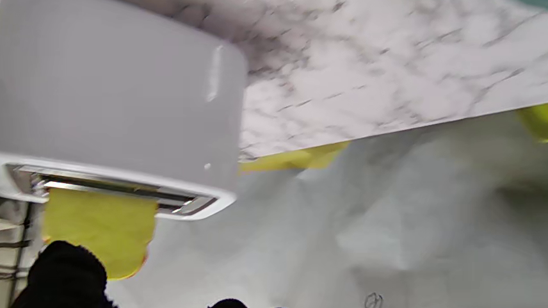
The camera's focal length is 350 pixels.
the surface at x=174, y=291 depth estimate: 875 millimetres.
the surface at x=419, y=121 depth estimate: 534 millimetres.
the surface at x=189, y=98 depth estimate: 302 millimetres.
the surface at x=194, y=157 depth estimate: 290 millimetres.
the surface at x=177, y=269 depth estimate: 896 millimetres.
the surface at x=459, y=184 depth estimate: 780 millimetres.
